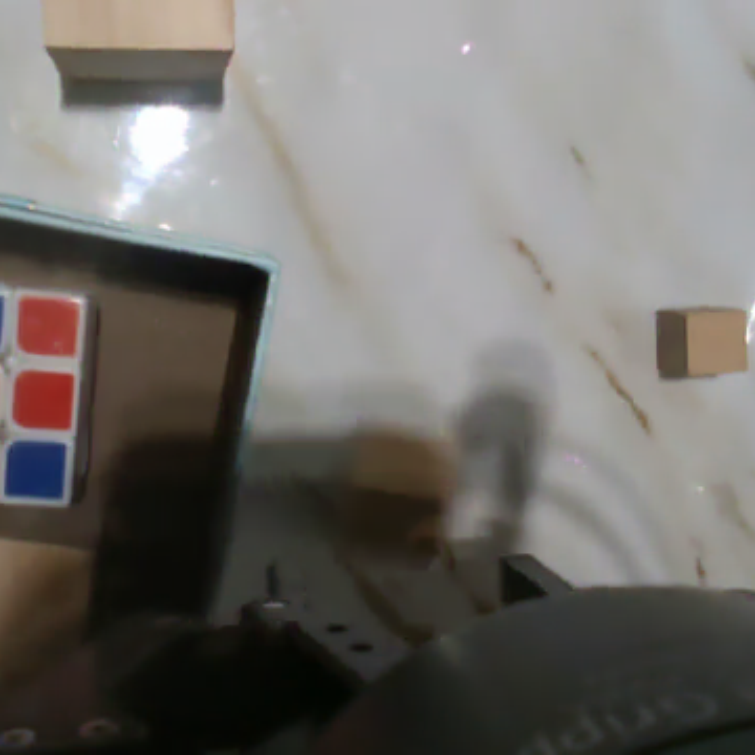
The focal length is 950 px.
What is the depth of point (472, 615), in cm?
32.5
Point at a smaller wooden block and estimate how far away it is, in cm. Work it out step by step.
Pixel: (703, 332)
Endpoints: (702, 309), (702, 376)
Span in the image = 376 - 309 = 67 px
True span: about 2.1 cm
Depth = focal length * true span / span in the image = 950 * 2.1 / 67 = 29.8 cm
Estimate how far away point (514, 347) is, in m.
0.315
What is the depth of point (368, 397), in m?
0.312
